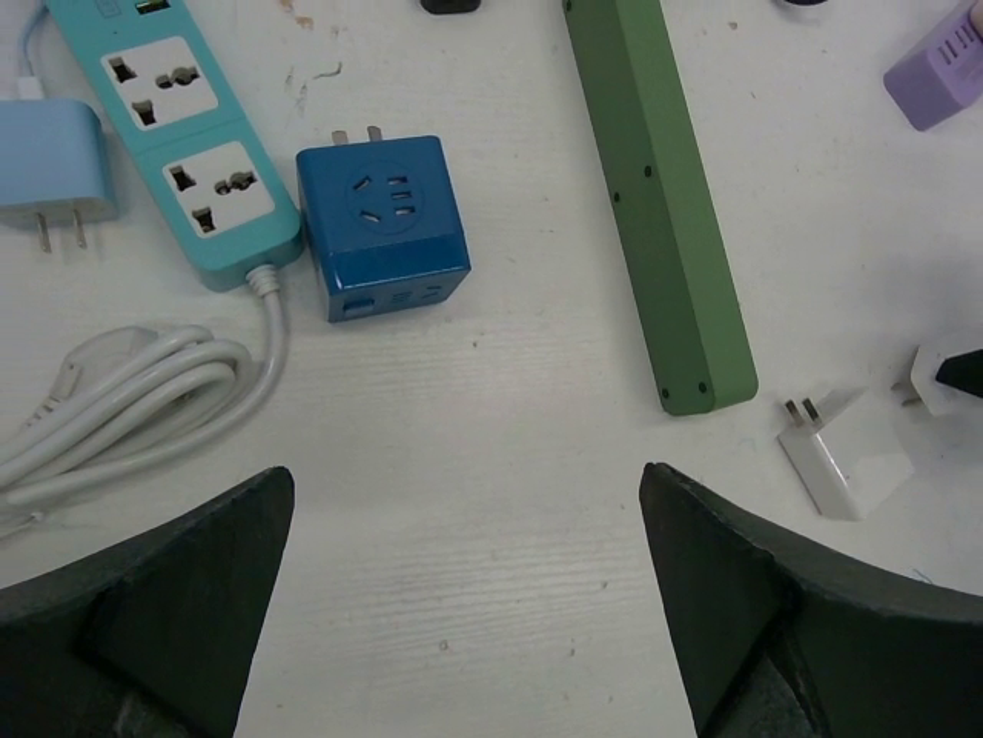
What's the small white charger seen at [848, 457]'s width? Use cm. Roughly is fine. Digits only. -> 6
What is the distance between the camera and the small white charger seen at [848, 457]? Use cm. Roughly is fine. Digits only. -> 32
